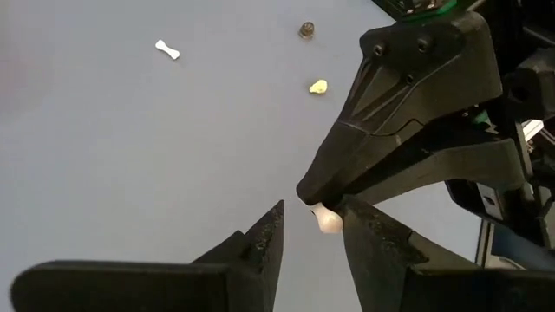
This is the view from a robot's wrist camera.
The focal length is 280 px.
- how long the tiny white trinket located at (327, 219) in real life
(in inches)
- 0.5 in end to end.
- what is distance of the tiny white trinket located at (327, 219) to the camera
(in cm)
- About 10.5 cm.
